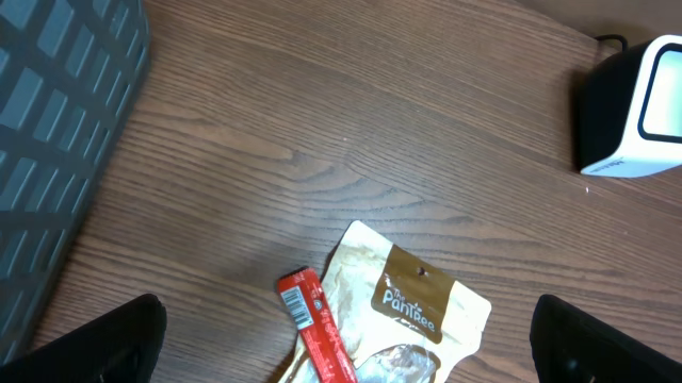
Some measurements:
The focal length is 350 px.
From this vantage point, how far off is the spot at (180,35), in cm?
30.3 cm

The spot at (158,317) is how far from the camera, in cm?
9.4 cm

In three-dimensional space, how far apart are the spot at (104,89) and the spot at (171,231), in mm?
117 mm

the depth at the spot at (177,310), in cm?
27.5 cm

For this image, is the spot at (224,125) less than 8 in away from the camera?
no

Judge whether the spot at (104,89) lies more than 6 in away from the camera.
yes

